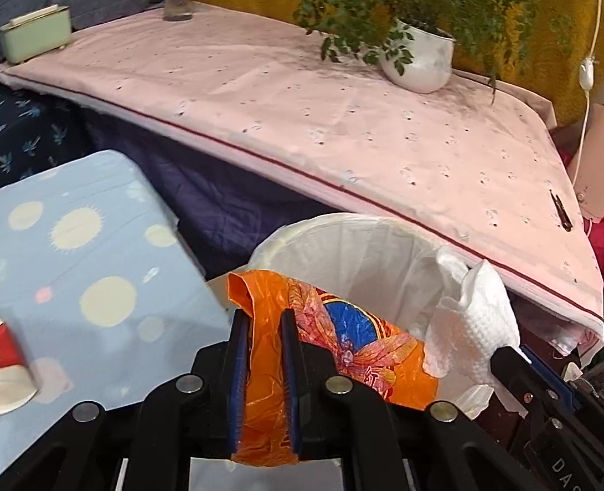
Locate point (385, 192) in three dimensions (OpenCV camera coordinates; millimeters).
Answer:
(95, -59, 374)

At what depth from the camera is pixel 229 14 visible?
0.920 metres

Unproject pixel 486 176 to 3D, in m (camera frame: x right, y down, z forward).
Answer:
(0.284, -0.100, 0.459)

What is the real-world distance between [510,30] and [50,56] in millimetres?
1151

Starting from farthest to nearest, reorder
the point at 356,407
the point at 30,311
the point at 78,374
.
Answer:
the point at 30,311 → the point at 78,374 → the point at 356,407

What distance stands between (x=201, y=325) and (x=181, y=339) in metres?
0.021

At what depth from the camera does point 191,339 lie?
0.260m

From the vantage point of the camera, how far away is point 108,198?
344mm

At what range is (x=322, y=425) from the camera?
7.1 centimetres

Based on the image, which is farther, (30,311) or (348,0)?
(348,0)

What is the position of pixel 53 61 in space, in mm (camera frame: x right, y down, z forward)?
(-559, -422, 538)

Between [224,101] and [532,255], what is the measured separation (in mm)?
461

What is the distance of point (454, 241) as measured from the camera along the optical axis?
1.184ft

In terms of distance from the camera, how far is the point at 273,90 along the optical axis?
52.0cm

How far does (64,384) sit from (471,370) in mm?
291

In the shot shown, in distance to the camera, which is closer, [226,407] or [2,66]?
[226,407]

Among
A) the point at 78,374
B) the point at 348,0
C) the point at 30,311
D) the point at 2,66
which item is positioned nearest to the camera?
the point at 78,374

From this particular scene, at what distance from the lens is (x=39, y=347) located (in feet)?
0.716

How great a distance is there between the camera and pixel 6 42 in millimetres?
473

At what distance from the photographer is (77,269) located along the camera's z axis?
0.277 m

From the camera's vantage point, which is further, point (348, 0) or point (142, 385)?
point (348, 0)

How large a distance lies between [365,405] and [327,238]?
1.007 ft

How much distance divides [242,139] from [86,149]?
56.2cm
